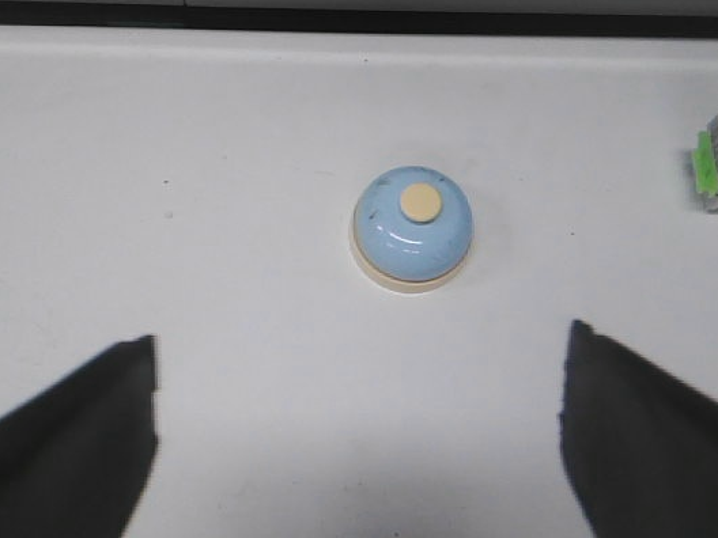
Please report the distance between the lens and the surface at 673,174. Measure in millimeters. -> Roughly 367 millimeters from the viewpoint.
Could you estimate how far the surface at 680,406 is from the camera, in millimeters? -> Somewhere near 84 millimeters.
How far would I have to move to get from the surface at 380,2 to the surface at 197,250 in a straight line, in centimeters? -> Close to 17.5 centimeters.
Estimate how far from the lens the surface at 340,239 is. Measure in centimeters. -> It's 34.7 centimeters away.
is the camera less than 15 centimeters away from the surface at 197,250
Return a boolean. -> false
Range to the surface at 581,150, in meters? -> Its depth is about 0.370 meters.
